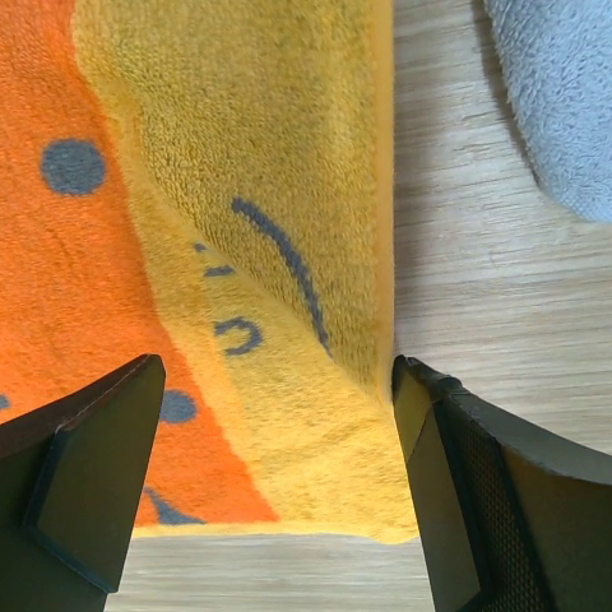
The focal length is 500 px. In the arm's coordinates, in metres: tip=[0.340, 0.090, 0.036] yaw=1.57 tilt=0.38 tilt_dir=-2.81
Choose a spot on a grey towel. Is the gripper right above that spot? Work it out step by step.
Grey towel: pixel (594, 69)
Going straight down, the gripper lands at: (284, 324)
Error right in the image ≈ 0.072 m
Error up in the image ≈ 0.081 m
Image right, in the arm's axes = (cos(yaw), sin(yaw)) = (cos(1.57), sin(1.57)) = (0.001, 1.000)
Image up, in the arm's axes = (-sin(yaw), cos(yaw)) = (-1.000, 0.001)
Move = error right × image right + error up × image up = 0.072 × (0.001, 1.000) + 0.081 × (-1.000, 0.001) = (-0.081, 0.072) m
Goal = tip + move = (0.340, 0.090) + (-0.081, 0.072) = (0.259, 0.162) m
Distance to move = √((-0.081)² + 0.072²) = 0.108 m
Lined up (within 0.02 m)? 0.108 ≥ 0.02, so no
